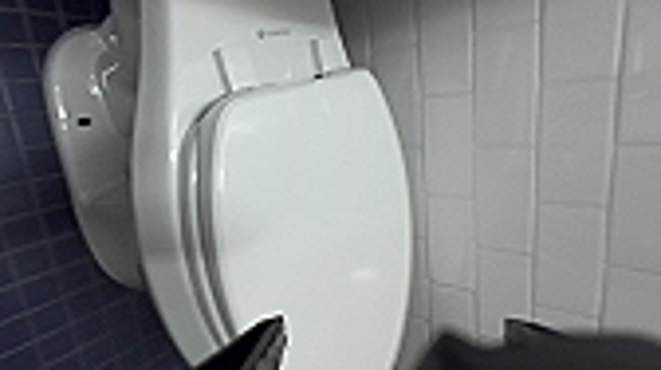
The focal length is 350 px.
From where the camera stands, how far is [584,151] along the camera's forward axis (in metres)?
0.444

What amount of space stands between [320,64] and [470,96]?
22.6 centimetres

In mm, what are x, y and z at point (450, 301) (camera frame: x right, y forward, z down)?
(207, 587, 178)

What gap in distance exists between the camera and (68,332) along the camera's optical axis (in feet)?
1.968

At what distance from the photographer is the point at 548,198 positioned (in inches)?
18.77

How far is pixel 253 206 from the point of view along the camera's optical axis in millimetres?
332

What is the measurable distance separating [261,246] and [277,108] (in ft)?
0.450

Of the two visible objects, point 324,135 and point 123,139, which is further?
point 123,139

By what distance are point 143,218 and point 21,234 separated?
392 mm

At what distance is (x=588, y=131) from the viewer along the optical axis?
17.25 inches

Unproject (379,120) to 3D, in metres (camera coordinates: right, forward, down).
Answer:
(0.075, 0.492, -0.104)

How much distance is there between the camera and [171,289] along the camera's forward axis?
12.77 inches

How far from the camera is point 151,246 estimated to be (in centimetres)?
31.8

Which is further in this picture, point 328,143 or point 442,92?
point 442,92

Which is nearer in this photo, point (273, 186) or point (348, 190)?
point (273, 186)

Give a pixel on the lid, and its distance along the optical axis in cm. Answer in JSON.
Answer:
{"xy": [304, 218], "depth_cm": 38.2}

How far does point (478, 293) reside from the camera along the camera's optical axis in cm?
55.8

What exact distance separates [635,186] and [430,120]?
10.58 inches
